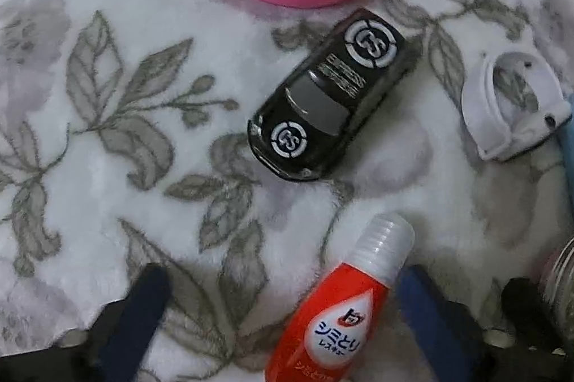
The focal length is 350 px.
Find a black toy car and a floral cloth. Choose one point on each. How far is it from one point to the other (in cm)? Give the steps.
Black toy car: at (303, 128), depth ≈ 11.4 cm
Floral cloth: at (49, 67), depth ≈ 12.4 cm
Difference in the image plane ≈ 11.5 cm
Depth difference = 12.4 - 11.4 = 1.0 cm
Straight-line distance = sqrt(difference in the image plane^2 + depth difference^2) = sqrt(11.5^2 + 1.0^2) = 11.5 cm
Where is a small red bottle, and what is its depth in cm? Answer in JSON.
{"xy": [326, 335], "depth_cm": 10.4}
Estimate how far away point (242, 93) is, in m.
0.13
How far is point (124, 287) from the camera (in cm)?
11.8
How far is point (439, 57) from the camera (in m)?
0.14
